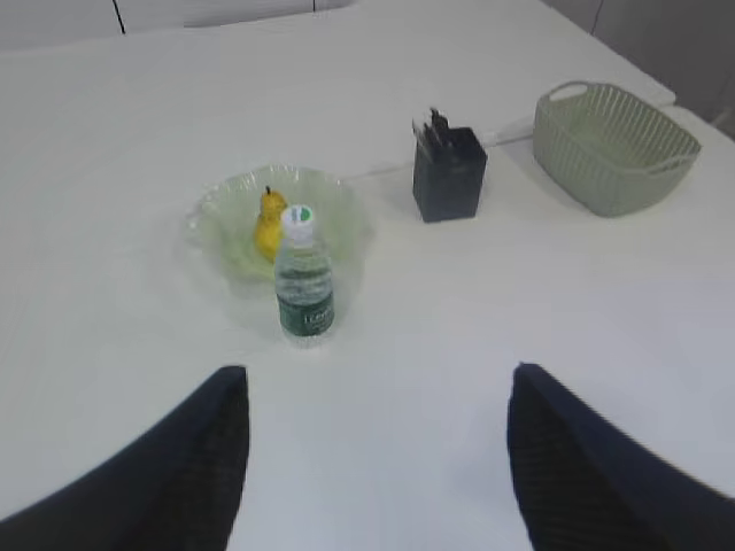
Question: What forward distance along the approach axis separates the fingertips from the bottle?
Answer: 40.2 centimeters

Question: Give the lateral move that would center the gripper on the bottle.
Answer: left 6.8 centimeters

